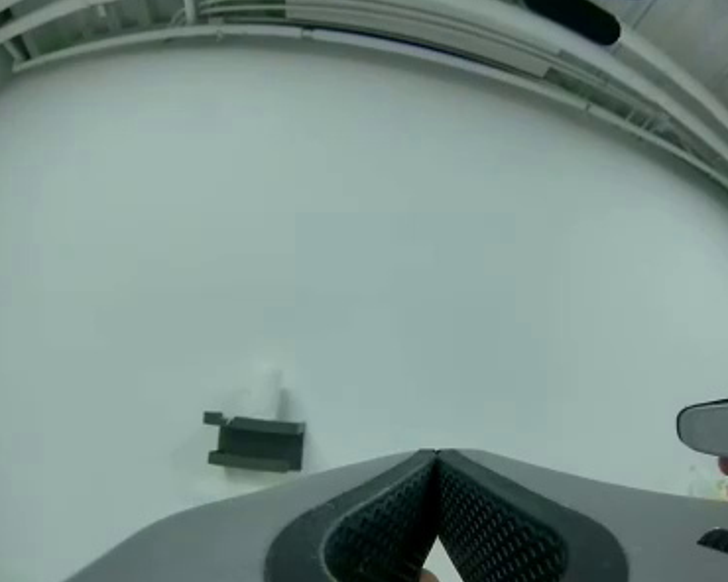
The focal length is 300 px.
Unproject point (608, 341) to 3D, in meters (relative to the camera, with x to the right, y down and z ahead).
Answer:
(0.724, 0.150, 0.694)

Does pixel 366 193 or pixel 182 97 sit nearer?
pixel 366 193

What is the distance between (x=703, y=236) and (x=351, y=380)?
2.014m

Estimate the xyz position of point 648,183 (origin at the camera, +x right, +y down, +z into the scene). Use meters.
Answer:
(1.460, -0.602, 1.083)

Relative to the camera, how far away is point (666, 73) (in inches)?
30.79

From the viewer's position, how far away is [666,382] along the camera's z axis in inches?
25.46

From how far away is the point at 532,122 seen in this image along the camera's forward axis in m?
1.107

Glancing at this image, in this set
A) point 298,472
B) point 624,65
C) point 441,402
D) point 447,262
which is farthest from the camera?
point 624,65

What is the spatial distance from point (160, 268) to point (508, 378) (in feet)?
2.881

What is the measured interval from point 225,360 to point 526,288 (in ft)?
2.517

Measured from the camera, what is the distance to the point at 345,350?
63.9 centimetres

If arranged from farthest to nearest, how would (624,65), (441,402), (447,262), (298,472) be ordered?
(624,65) → (447,262) → (441,402) → (298,472)

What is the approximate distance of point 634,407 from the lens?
0.610 meters

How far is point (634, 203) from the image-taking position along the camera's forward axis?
3.238 feet

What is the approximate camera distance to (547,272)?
772mm

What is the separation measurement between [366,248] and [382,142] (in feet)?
1.368

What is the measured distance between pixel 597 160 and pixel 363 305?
1322 millimetres

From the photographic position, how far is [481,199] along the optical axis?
86.0cm

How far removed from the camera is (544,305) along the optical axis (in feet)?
2.376

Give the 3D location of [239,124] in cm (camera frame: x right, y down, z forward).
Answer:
(-42.2, -53.6, 90.6)

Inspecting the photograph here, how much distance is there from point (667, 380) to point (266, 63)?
1938 millimetres

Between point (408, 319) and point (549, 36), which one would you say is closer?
point (408, 319)

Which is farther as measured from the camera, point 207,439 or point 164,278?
point 164,278
